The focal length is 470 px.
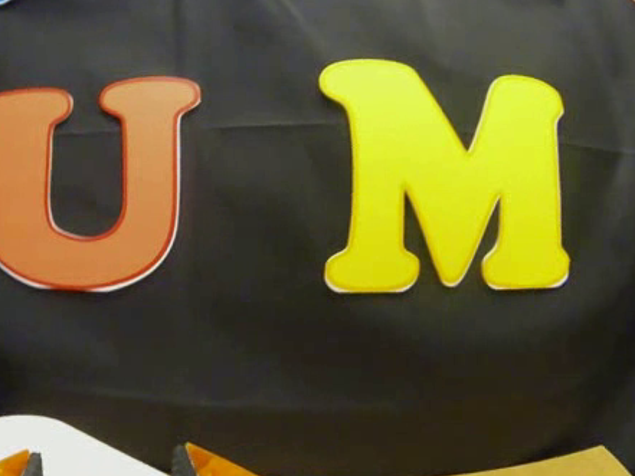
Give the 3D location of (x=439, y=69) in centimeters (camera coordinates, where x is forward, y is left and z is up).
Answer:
(54.9, -17.8, 23.4)

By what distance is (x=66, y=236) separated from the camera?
0.481 meters

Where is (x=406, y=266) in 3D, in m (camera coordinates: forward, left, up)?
(0.532, -0.106, -0.035)

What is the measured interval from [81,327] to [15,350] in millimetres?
105

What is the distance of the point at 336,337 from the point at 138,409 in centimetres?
26.1

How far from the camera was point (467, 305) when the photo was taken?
0.551m

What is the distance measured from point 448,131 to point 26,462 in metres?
0.553

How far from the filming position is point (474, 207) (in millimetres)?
544

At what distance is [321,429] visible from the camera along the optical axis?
53.6cm

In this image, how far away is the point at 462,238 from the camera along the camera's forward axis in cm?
54.0

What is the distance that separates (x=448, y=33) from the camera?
0.559 metres

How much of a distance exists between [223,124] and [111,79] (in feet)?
0.516

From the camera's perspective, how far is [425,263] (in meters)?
0.538

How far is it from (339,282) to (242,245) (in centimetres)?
11.9

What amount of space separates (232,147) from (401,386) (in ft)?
1.248

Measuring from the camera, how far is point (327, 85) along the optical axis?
52.1 cm

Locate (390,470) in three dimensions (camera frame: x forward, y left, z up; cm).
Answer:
(56.3, -13.4, -34.5)

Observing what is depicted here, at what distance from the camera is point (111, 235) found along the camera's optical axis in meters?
0.492
